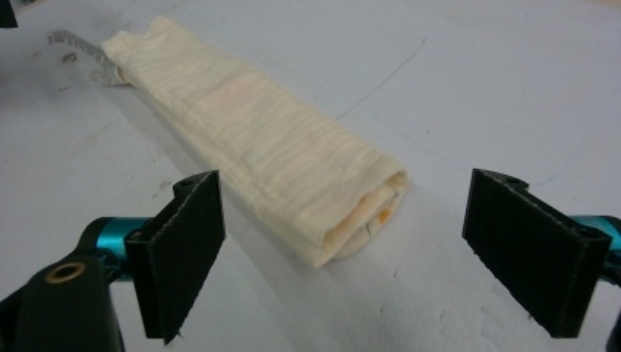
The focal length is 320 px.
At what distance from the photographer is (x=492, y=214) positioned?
0.292 ft

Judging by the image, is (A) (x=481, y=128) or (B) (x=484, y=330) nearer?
(B) (x=484, y=330)

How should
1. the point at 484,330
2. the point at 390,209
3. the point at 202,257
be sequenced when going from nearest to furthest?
the point at 202,257, the point at 484,330, the point at 390,209

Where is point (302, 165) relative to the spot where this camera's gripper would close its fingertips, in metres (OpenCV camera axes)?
(-0.013, -0.013, 0.069)

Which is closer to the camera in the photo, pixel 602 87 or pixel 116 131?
pixel 602 87

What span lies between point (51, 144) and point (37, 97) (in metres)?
0.081

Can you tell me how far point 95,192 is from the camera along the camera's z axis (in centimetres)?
23.0

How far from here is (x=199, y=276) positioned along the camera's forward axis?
0.085 meters

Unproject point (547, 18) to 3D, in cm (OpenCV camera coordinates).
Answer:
(19.2, -12.7, 25.5)

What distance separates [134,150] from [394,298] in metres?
0.216

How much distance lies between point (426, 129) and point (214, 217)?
0.542ft

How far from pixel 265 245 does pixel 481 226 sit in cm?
12.3

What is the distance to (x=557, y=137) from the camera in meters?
0.195

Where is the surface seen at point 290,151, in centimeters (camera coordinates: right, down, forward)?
(-1.1, -1.4, 18.9)

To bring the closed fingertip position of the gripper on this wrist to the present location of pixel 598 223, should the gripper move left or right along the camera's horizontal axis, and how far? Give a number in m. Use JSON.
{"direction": "right", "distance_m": 0.059}

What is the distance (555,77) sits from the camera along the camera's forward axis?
0.726 ft

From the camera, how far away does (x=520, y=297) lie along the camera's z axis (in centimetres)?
8.0

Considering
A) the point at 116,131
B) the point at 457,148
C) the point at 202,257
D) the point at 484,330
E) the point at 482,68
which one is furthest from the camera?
the point at 116,131

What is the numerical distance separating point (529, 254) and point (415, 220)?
0.105 meters

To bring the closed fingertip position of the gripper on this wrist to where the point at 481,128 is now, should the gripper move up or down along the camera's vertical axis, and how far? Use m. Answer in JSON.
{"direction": "up", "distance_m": 0.038}

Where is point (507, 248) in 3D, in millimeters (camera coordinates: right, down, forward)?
(52, 19, 83)

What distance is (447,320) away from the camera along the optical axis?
5.95 inches

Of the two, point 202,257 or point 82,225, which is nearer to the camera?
point 202,257

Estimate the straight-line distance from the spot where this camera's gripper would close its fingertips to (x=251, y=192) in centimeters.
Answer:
7.8

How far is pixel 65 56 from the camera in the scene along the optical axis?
0.345 m

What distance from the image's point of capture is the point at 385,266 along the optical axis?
16.9 cm

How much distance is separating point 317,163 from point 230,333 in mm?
101
